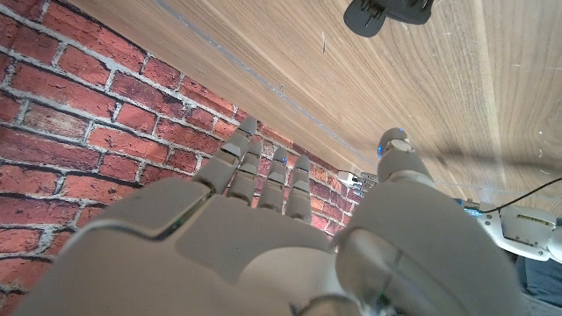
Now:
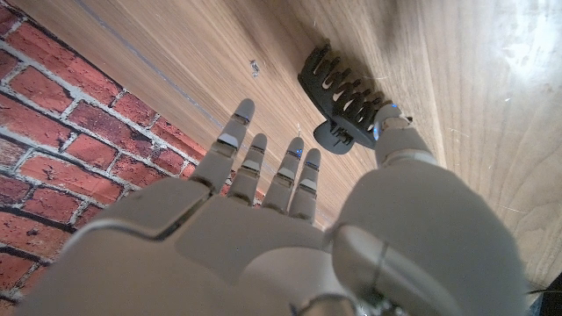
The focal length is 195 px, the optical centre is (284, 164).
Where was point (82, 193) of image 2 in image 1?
[138, 156]
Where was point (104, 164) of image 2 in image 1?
[148, 129]
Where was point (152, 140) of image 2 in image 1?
[182, 102]
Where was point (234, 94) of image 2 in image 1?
[255, 17]
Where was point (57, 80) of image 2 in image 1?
[93, 54]
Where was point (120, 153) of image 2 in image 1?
[159, 117]
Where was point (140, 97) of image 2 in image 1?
[164, 58]
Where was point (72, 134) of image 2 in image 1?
[117, 104]
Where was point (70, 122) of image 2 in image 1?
[113, 93]
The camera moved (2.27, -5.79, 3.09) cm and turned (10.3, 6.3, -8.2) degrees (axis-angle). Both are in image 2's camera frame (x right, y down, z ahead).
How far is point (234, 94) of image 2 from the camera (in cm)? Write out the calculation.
In image 1: (255, 17)
Lens distortion: small, but non-square pixels can throw off triangulation
Depth by eye ≈ 27.9 cm
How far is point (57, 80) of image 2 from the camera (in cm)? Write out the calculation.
In image 1: (93, 54)
Lens distortion: small, but non-square pixels can throw off triangulation
Depth by eye ≈ 43.1 cm
